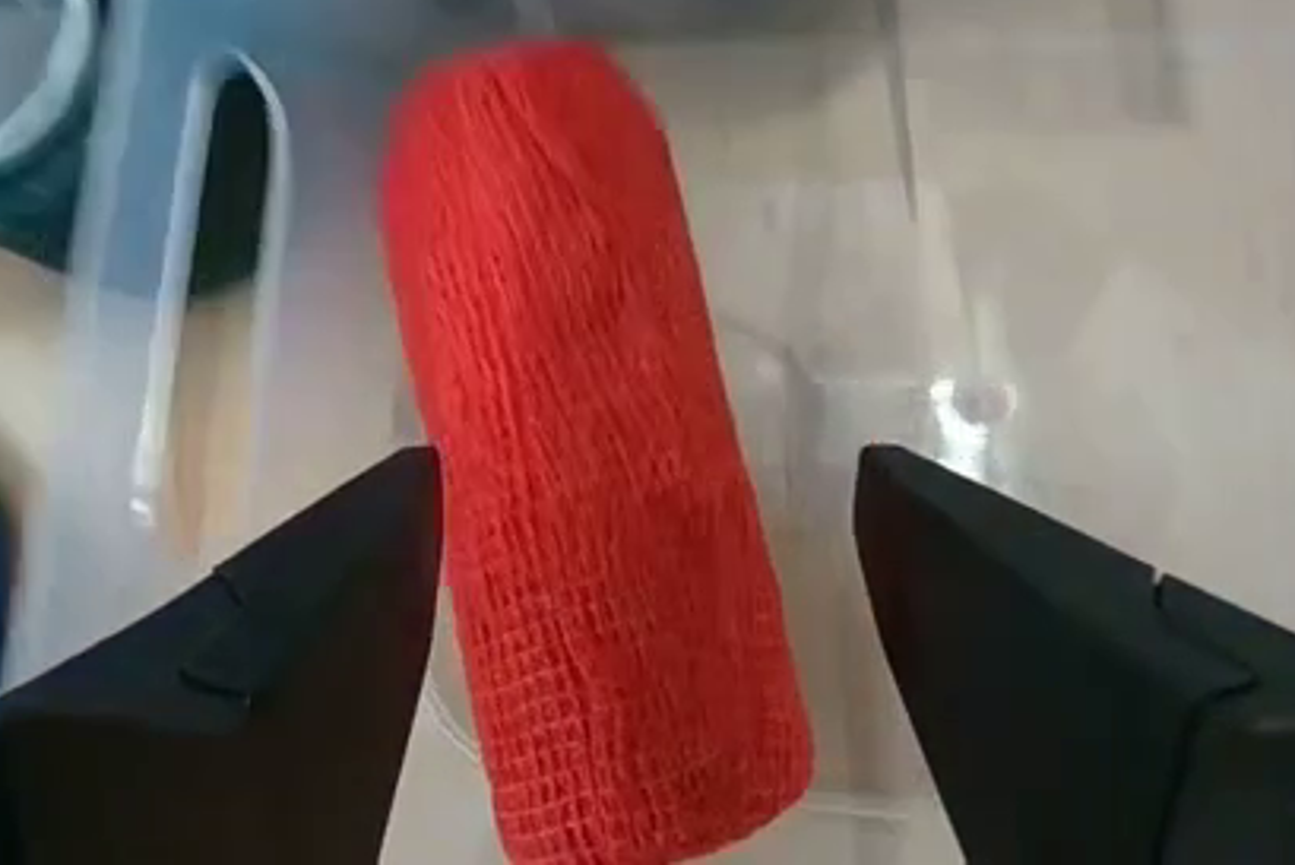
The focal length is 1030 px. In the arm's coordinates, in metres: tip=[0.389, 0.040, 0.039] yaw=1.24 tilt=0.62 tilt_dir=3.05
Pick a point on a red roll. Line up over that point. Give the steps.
Red roll: at (587, 486)
Going straight down, the gripper lands at: (662, 488)
Error right in the picture: about -0.009 m
Error up in the picture: about 0.000 m
Picture right, in the arm's axes = (cos(yaw), sin(yaw)) = (cos(1.24), sin(1.24)) = (0.325, 0.946)
Picture up, in the arm's axes = (-sin(yaw), cos(yaw)) = (-0.946, 0.325)
Move = error right * picture right + error up * picture up = -0.009 * (0.325, 0.946) + 0.000 * (-0.946, 0.325) = (-0.003, -0.009) m
Goal = tip + move = (0.389, 0.040) + (-0.003, -0.009) = (0.386, 0.031) m
Distance to move = sqrt((-0.003)^2 + (-0.009)^2) = 0.009 m
Already lined up (within 0.02 m)? 0.009 < 0.02, so yes
